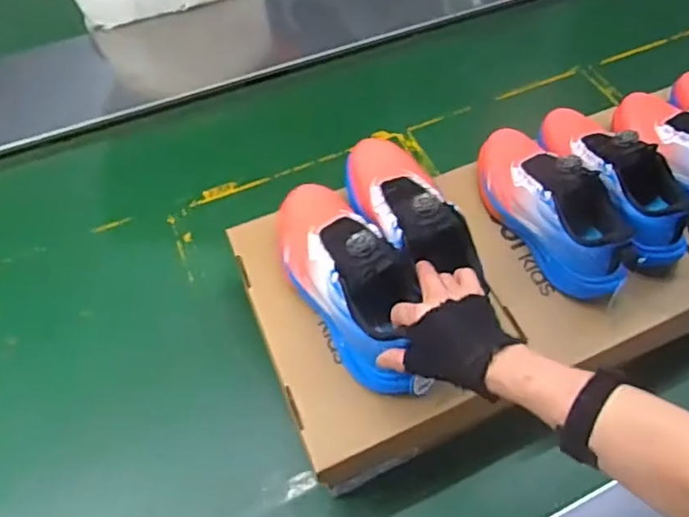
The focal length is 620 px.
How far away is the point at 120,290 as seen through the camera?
88.5cm

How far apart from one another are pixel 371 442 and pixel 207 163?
0.60m

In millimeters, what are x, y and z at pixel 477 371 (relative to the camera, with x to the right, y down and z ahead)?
(110, 92, 504)

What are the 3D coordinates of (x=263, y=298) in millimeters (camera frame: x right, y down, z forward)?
(-90, 44, 723)

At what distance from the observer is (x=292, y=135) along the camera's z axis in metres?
1.05

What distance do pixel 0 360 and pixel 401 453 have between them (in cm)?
52.3

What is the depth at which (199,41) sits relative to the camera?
1170 millimetres

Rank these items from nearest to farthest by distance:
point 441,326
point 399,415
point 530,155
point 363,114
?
point 441,326, point 399,415, point 530,155, point 363,114

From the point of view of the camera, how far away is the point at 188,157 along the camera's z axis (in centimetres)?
105.1

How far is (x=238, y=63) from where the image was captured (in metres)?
1.21

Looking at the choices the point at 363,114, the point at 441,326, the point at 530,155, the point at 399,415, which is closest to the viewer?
the point at 441,326

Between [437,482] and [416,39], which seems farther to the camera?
[416,39]

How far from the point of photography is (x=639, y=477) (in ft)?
1.34

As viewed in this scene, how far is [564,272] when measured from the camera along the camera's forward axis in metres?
0.67

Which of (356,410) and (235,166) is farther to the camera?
(235,166)

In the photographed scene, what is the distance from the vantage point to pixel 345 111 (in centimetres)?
104.9

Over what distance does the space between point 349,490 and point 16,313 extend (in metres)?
0.50

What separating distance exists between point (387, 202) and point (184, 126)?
54.2 centimetres

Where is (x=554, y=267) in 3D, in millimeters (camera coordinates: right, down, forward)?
(238, 11, 678)

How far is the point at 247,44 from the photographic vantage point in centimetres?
120.1

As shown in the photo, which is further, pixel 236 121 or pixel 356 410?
pixel 236 121

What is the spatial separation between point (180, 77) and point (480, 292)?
2.737 ft

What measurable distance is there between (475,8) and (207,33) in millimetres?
522
